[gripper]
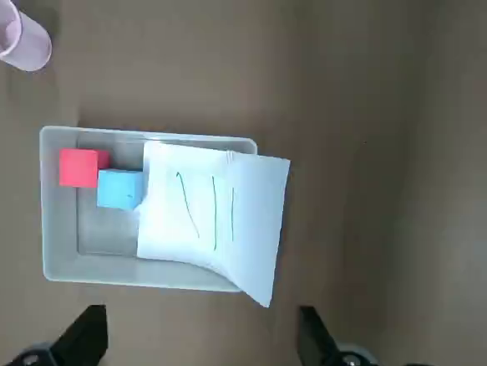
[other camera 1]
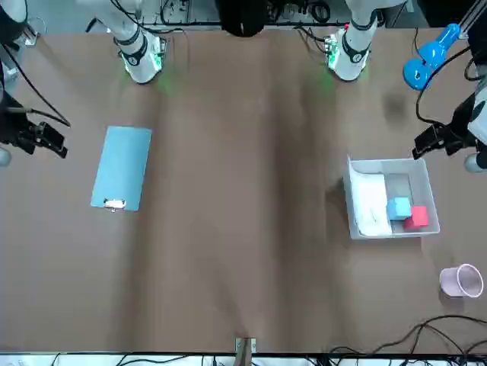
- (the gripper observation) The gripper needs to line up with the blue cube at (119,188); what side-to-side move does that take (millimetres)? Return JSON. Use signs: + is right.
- {"right_mm": -165}
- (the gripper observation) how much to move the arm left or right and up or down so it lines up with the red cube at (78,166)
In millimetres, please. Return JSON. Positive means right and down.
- {"right_mm": -226, "down_mm": -66}
